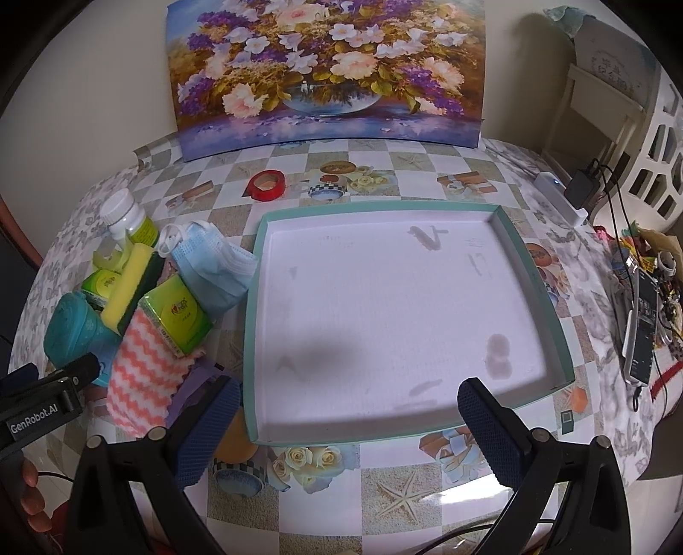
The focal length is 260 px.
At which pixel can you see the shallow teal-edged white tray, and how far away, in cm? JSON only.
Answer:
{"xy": [529, 273], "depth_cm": 24.2}

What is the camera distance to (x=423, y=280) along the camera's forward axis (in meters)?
0.26

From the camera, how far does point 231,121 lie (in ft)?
1.21

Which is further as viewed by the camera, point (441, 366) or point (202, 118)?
point (202, 118)

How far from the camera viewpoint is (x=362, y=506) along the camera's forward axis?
0.16m

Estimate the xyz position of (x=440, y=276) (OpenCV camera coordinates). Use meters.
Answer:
(0.097, -0.025, 0.258)

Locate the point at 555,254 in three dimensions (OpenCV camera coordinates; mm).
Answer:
(294, -65, 278)

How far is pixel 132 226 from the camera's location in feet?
0.77

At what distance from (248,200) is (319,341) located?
234 millimetres

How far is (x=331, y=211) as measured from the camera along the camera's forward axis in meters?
0.28

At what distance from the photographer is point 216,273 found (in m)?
0.21

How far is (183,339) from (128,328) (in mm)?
67

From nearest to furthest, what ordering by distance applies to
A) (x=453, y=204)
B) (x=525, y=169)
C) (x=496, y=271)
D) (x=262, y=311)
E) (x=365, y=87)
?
1. (x=262, y=311)
2. (x=496, y=271)
3. (x=453, y=204)
4. (x=365, y=87)
5. (x=525, y=169)

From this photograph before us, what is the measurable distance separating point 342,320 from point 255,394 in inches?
4.01

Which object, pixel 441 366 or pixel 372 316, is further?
pixel 372 316

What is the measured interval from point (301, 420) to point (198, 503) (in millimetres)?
133

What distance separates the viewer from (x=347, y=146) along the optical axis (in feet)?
1.29

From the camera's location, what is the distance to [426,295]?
0.812 ft
